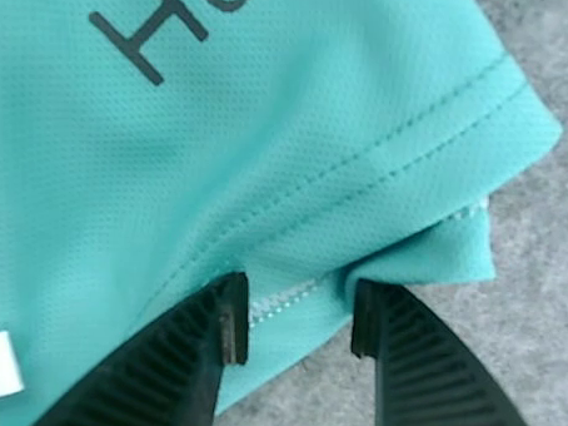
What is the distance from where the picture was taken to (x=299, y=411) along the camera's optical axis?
140mm

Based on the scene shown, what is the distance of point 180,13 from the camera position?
0.114 meters

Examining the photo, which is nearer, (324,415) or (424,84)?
(424,84)

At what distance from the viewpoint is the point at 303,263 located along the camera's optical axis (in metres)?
0.120

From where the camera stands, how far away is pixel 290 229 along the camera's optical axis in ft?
0.386

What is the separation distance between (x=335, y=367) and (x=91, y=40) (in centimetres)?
9.1

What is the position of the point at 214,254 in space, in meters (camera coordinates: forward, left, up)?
(0.121, 0.015, -0.009)

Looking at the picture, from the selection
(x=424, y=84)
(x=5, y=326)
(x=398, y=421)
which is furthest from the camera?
(x=5, y=326)

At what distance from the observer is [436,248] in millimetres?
114

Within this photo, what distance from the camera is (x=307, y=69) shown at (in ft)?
0.365

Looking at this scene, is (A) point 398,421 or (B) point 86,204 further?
(B) point 86,204

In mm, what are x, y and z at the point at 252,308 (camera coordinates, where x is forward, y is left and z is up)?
(125, 7, -21)

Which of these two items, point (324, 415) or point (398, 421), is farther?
point (324, 415)

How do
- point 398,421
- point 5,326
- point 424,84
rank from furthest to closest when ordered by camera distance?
point 5,326 > point 424,84 > point 398,421

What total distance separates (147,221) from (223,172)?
2.1cm

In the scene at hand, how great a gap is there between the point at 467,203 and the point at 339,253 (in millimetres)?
27

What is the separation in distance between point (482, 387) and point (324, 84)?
0.200ft

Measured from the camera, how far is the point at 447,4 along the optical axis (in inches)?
4.10

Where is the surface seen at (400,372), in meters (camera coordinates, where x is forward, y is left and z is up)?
(0.094, -0.019, -0.026)

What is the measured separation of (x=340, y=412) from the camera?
139 millimetres

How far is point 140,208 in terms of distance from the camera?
125 mm

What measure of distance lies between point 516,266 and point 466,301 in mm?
14
